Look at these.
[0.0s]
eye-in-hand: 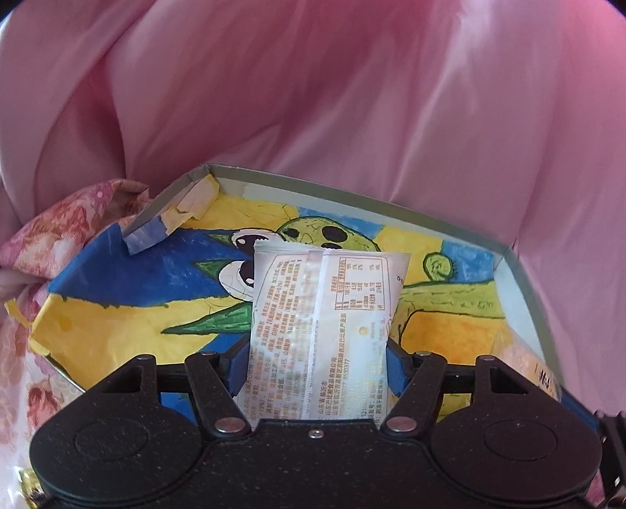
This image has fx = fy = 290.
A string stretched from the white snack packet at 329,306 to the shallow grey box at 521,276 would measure 22.9 cm.
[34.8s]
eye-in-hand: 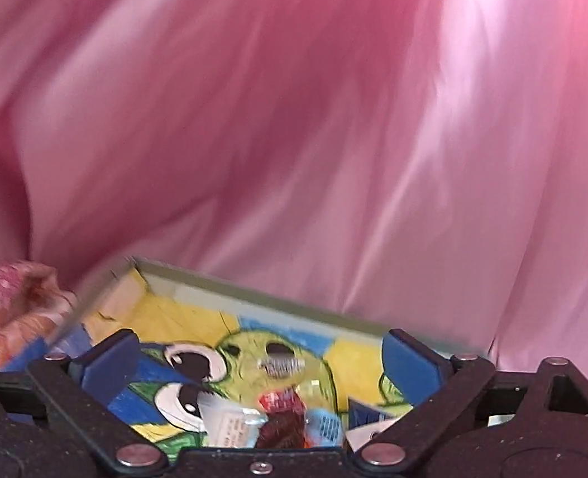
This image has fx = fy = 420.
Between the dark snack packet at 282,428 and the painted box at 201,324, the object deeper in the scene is the painted box.
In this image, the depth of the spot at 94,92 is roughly 26.0 cm.
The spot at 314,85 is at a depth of 42.5 cm.
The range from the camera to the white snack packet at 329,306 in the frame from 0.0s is 13.9 cm.
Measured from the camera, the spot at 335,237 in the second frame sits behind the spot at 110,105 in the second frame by 12.2 cm.
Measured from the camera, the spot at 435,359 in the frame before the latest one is 9.3 cm away.
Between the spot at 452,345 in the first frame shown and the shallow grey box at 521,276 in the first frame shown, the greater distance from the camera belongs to the shallow grey box at 521,276 in the first frame shown.
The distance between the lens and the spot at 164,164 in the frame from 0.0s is 28.7 cm.
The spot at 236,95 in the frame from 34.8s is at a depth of 40.3 cm.
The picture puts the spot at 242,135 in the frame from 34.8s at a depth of 43.6 cm.
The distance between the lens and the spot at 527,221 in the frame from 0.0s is 28.2 cm.
